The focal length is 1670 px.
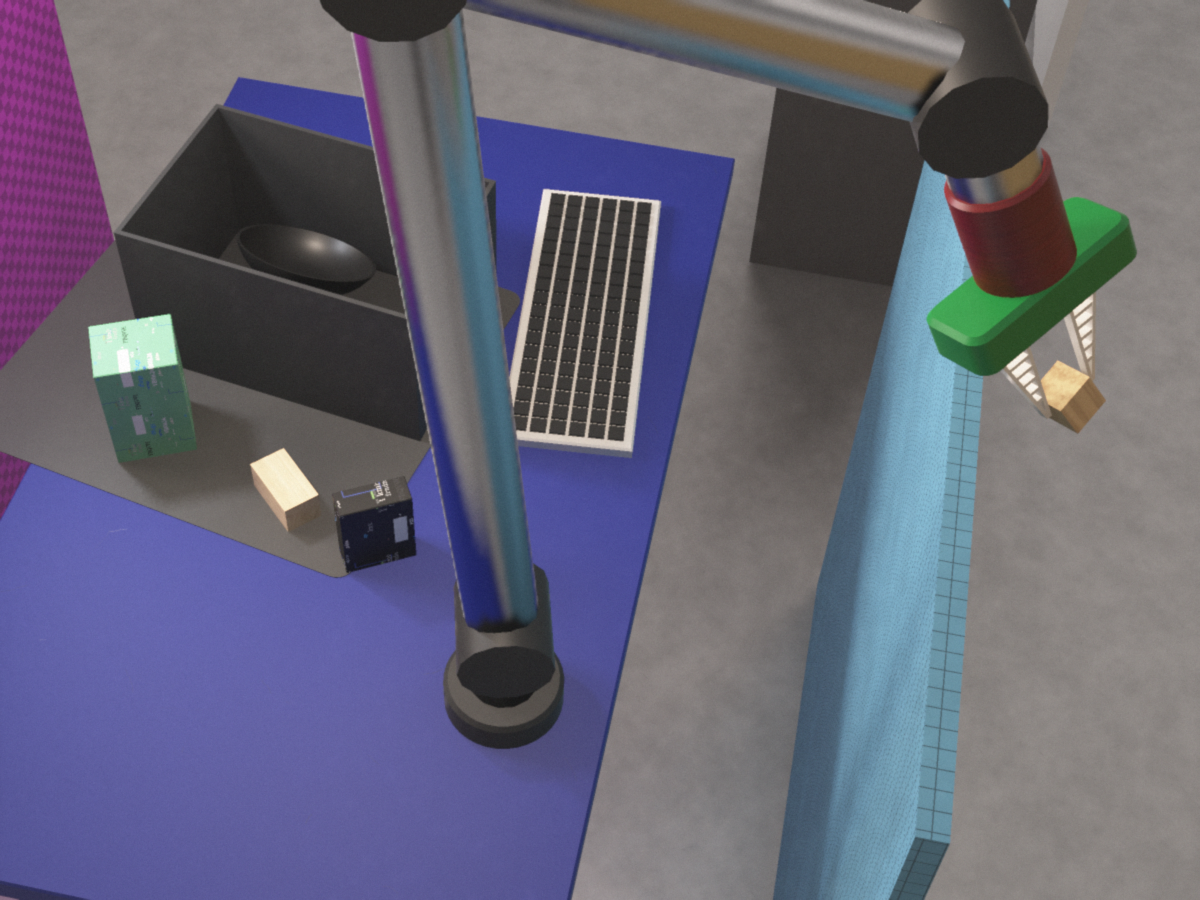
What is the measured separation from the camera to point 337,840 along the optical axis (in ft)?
4.44

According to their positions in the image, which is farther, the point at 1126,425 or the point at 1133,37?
the point at 1133,37

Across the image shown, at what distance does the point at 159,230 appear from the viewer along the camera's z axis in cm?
161.5

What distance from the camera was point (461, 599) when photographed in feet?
4.28

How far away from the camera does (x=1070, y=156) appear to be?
3165 millimetres

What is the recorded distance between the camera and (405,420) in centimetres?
160.1

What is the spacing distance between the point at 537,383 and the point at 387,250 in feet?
0.74

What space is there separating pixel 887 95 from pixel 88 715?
865 mm

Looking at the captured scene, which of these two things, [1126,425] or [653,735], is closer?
[653,735]

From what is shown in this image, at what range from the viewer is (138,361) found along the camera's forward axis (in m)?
1.50

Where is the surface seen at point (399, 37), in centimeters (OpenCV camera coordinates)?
(-10.2, -21.0, 84.6)

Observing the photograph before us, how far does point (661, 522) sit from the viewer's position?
2.58 m

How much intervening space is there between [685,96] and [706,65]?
2.35 metres

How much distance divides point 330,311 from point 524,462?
23.9 centimetres

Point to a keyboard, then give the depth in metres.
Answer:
(584, 323), 1.709 metres

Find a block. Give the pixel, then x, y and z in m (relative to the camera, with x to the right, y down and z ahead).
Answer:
(286, 490), at (-0.288, 0.037, 1.533)

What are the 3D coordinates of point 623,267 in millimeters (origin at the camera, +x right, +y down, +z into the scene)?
(25, -193, 1758)

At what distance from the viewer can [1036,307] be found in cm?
108.5

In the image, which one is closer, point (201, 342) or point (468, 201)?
point (468, 201)
